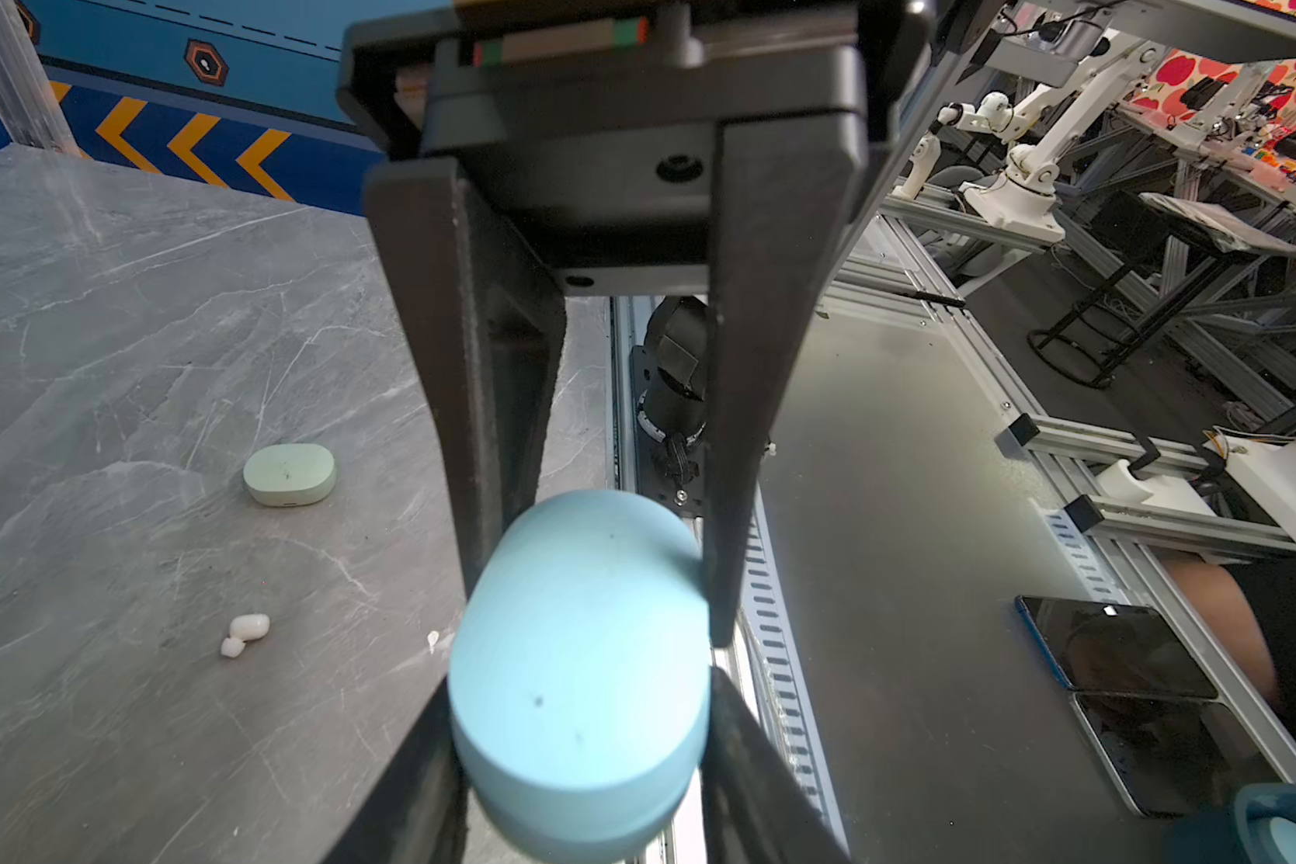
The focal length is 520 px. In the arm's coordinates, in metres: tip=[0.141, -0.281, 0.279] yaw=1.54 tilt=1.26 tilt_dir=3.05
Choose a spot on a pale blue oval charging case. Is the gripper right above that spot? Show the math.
Pale blue oval charging case: pixel (579, 672)
Going straight down, the gripper lands at: (587, 695)
Error right in the picture ≈ -0.006 m
Error up in the picture ≈ -0.003 m
Picture right, in the arm's axes = (cos(yaw), sin(yaw)) = (cos(1.54), sin(1.54)) = (0.031, 1.000)
Picture up, in the arm's axes = (-sin(yaw), cos(yaw)) = (-1.000, 0.031)
Move = error right × picture right + error up × picture up = -0.006 × (0.031, 1.000) + (-0.003) × (-1.000, 0.031) = (0.003, -0.006) m
New position = tip + move = (0.141, -0.281) + (0.003, -0.006) = (0.144, -0.287) m
Distance to move = √(0.003² + (-0.006)²) = 0.007 m
Lined up (within 0.02 m)? 0.007 < 0.02, so yes
